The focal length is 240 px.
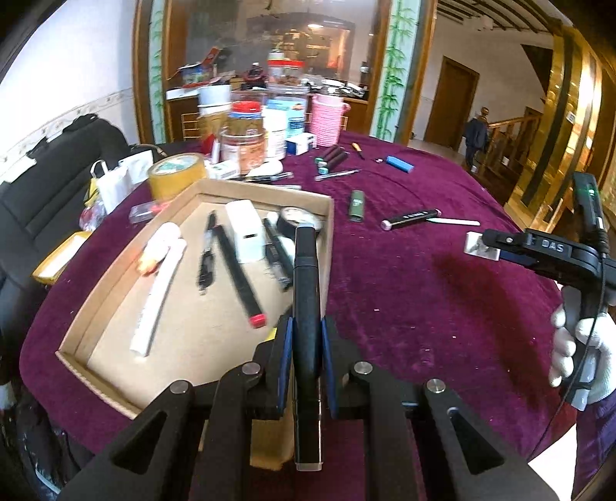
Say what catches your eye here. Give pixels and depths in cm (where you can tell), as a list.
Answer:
- white box (245,231): 22.7 cm
- black bag (58,185)
- cardboard tray (116,285): 18.5 cm
- tape roll (177,175): 31.3 cm

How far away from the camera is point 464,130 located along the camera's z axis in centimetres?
235.5

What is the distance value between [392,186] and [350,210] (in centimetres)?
17.3

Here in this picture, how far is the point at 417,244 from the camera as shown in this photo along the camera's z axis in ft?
1.050

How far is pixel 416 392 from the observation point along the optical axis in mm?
65

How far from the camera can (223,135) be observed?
0.358 meters

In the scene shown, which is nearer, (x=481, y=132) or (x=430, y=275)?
(x=430, y=275)

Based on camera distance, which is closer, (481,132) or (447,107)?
(481,132)

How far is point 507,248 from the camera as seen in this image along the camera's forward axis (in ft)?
0.584

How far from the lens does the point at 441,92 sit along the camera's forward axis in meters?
3.275

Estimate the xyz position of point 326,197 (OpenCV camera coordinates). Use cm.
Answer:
(2.6, -8.3, 30.8)

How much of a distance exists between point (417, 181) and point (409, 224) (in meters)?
0.221

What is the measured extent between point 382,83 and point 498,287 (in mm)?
1365

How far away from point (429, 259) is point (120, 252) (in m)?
0.428

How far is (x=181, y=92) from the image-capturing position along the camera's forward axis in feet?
3.230

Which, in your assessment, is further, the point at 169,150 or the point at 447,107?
the point at 447,107

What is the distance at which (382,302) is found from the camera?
241 millimetres

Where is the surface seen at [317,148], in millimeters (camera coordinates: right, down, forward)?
(28, -285, 560)
